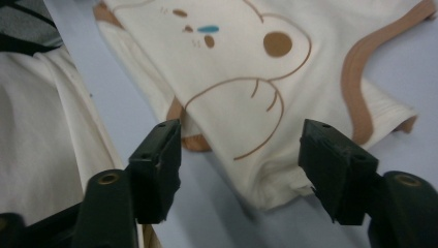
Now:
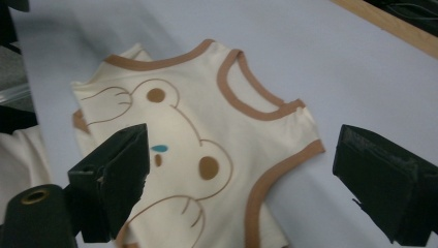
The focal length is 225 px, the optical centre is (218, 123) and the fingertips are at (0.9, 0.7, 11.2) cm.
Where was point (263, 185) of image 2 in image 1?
[360, 55]
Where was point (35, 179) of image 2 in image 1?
[65, 97]
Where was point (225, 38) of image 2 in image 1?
out of view
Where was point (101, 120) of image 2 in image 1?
[130, 4]
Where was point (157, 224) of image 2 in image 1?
[221, 110]
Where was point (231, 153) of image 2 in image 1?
[305, 26]
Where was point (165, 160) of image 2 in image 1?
[218, 41]
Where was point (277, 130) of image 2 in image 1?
[360, 0]
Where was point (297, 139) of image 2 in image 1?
[392, 7]
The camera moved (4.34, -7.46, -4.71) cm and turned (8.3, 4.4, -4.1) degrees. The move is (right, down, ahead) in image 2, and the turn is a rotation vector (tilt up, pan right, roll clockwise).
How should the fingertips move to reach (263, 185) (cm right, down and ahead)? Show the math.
In image 1: (360, 55)
Lens distortion: small
Without the rotation = (360, 55) rotated by (-8.3, -4.4, 4.1) degrees = (336, 100)
Disparity in y = 100 − 185 = -85 px
Pixels from centre = 100 − 123 = -23 px
Depth = (focal length × move down − pixels from centre × move ahead) ÷ disparity = (225 × (-7.46) − (-23) × (-4.71)) ÷ (-85) = (-1678.5 − 108.33) ÷ (-85) = -1786.83 ÷ (-85) = 21.0 cm
Right of the camera = (x − centre x) × depth ÷ focal length = (263 − 218) × 21.0 ÷ 225 = 4.2 cm
Down from the camera = (y − centre y) × depth ÷ focal length = (185 − 123) × 21.0 ÷ 225 = 5.8 cm
Offset = (right, down, depth) − fingertips = (4.2, 5.8, 21.0) − (0.9, 0.7, 11.2) = (3.3, 5.1, 9.8) cm
Would the fingertips close on that exact spot? no
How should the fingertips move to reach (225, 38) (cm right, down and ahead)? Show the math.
In image 1: out of view, so can't triangulate
Depth by eye ≈ 34.3 cm
Right of the camera = (x − centre x) × depth ÷ focal length = (225 − 218) × 34.3 ÷ 225 = 1.1 cm
Down from the camera = (y − centre y) × depth ÷ focal length = (38 − 123) × 34.3 ÷ 225 = -13.0 cm
Offset = (right, down, depth) − fingertips = (1.1, -13.0, 34.3) − (0.9, 0.7, 11.2) = (0.2, -13.7, 23.1) cm
Would the fingertips close on that exact spot? no
